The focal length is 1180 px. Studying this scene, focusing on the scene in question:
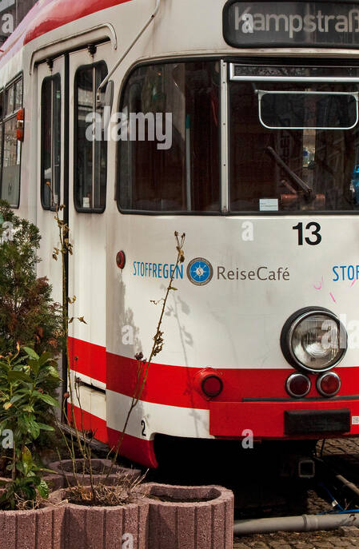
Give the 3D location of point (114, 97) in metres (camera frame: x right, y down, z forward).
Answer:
(-0.37, -1.01, 6.68)

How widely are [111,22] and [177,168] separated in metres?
1.11

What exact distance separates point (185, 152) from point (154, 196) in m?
0.31

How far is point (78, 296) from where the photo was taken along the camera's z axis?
24.2 ft

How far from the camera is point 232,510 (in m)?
5.74

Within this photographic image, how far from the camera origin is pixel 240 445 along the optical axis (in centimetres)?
645

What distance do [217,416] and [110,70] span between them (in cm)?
209

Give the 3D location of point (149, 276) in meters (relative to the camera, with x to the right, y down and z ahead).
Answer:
(-0.16, 0.01, 6.39)

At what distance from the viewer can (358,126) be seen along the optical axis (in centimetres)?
632

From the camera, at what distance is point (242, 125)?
6147 mm

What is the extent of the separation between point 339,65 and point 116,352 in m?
1.99

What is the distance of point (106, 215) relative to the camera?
6.81 meters

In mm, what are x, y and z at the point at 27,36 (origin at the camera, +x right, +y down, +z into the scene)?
(-1152, -1805, 8838)

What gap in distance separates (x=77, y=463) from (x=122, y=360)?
24.2 inches

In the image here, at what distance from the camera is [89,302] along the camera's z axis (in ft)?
23.4

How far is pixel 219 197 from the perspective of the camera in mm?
6188

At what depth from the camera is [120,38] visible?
6.72 m

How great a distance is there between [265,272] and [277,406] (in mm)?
684
